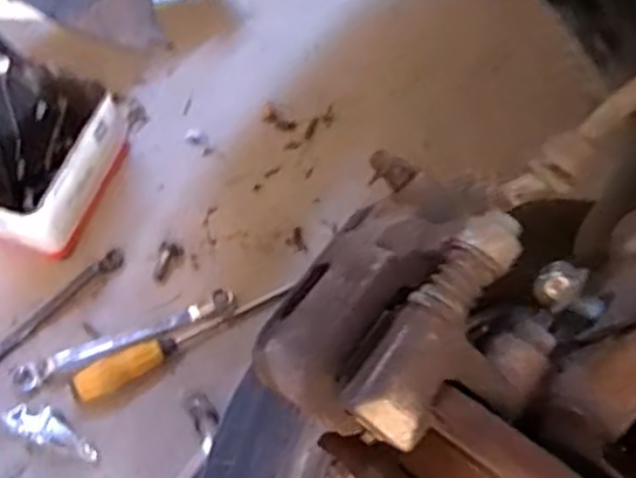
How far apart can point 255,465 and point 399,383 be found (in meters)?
0.261

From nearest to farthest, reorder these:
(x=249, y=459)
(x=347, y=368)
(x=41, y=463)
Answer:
1. (x=347, y=368)
2. (x=249, y=459)
3. (x=41, y=463)

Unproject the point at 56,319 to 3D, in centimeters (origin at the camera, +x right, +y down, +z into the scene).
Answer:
(-26.8, 8.3, 74.2)

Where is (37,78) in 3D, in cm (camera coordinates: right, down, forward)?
(-28.9, -16.5, 75.0)

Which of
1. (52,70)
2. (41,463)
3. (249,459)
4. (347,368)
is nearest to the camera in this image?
(347,368)

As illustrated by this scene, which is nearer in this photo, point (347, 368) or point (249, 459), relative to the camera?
point (347, 368)

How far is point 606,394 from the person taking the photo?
1.007ft

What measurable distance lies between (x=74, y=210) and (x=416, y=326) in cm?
54.0

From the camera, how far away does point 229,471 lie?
0.518 metres

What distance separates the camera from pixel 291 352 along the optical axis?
0.323 meters

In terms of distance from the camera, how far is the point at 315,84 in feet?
2.836

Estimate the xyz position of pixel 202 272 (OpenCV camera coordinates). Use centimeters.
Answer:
(-12.1, 3.6, 77.0)

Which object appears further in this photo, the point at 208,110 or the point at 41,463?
the point at 208,110

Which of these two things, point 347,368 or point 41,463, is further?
point 41,463

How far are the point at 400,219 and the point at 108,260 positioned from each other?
0.501 m

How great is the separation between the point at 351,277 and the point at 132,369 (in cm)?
44.4

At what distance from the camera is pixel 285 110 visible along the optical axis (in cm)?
85.3

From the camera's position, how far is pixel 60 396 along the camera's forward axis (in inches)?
27.37

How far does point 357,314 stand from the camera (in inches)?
12.32

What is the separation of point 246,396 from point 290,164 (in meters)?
0.349

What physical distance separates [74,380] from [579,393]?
52.5cm

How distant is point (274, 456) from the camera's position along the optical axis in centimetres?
50.5

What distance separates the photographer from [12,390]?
70.6 cm
